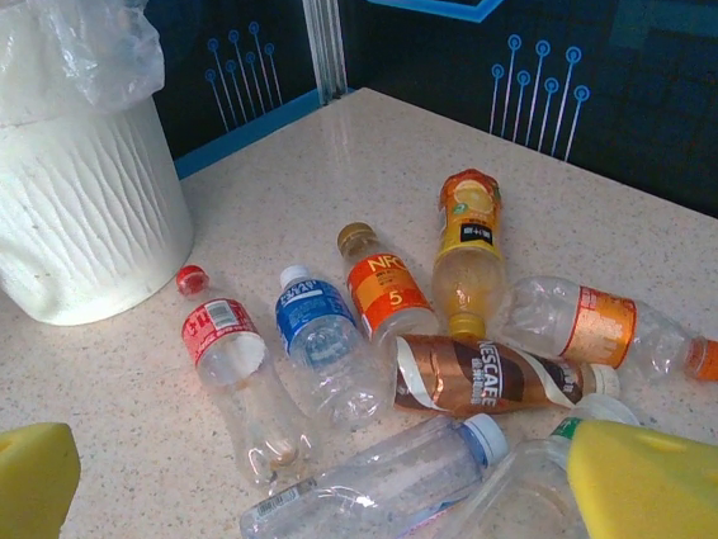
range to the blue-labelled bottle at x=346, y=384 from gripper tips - 29 cm.
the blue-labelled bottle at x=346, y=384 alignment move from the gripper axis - Right 2 cm, down 18 cm.
